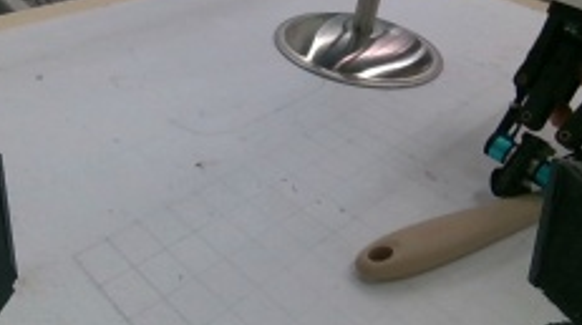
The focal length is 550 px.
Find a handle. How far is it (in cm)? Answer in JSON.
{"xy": [434, 243], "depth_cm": 27.5}
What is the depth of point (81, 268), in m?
0.264
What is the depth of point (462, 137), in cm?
39.1
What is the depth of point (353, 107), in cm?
41.2
